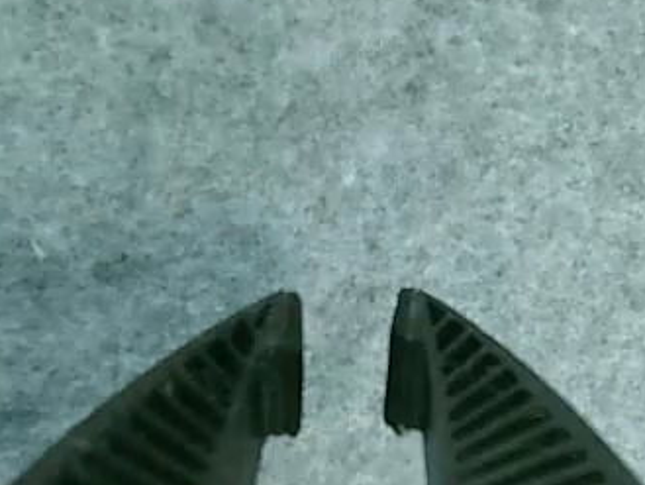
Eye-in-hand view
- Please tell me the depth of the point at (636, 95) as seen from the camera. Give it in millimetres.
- 178 millimetres
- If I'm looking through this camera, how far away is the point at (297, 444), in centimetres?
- 15.8 centimetres
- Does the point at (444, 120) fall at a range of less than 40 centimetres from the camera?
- yep
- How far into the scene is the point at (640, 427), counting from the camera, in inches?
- 7.0 inches
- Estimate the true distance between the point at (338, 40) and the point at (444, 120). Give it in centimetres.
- 2.5 centimetres
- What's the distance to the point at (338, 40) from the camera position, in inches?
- 6.3 inches
